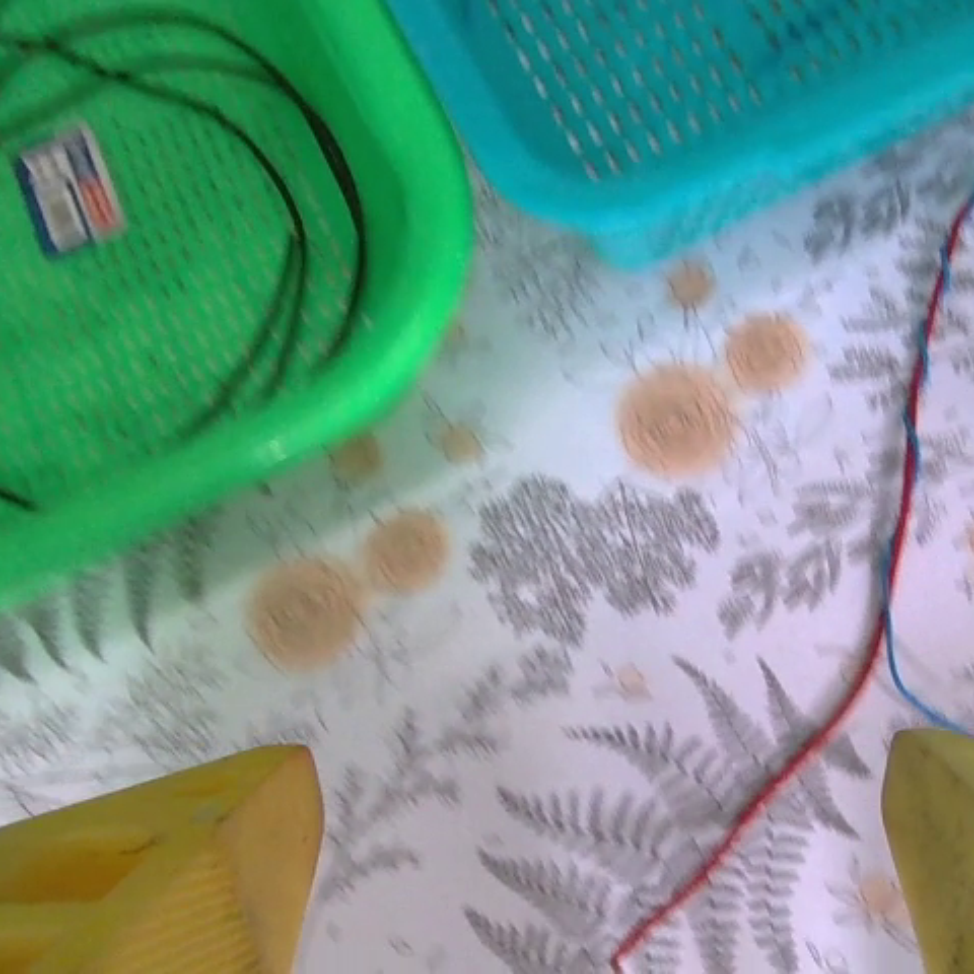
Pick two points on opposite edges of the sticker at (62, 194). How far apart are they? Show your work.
Real size ≈ 3.5 cm
Opposite edges: (28, 208), (110, 177)
Apparent size = √((110 - 28)² + (208 - 177)²) = 88 px
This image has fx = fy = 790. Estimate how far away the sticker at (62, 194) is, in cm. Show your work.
Distance from the camera = focal length · real size / apparent size = 790 · 3.5 / 88 = 31.4 cm
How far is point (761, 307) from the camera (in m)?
0.292
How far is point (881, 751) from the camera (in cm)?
25.4
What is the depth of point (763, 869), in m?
0.248
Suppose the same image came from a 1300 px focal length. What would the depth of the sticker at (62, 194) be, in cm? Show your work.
Distance from the camera = focal length · real size / apparent size = 1300 · 3.5 / 88 = 51.7 cm
